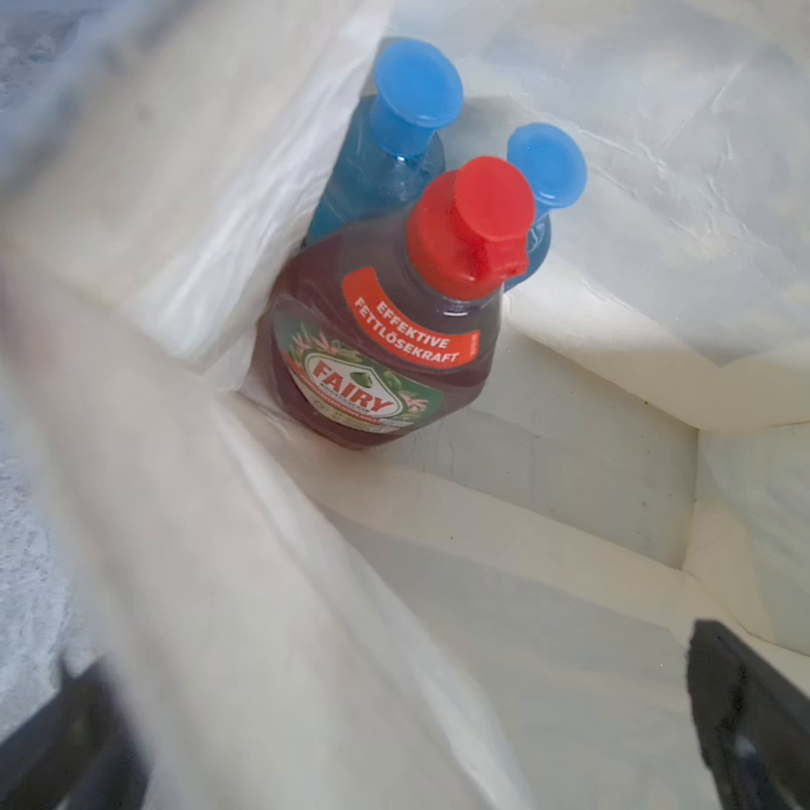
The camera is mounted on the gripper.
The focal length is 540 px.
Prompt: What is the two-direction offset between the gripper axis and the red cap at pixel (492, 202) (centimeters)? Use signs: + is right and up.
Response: 1.4, 5.7

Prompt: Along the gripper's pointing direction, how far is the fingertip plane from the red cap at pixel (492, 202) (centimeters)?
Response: 6.4

